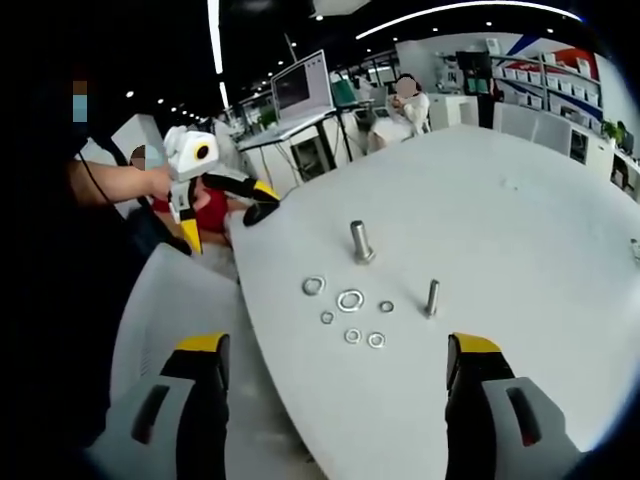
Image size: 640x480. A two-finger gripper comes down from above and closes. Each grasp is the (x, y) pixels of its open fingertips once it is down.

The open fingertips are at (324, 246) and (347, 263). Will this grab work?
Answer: No

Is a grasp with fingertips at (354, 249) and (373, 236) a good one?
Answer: Yes

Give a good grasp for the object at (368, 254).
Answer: [[348, 232], [375, 248]]

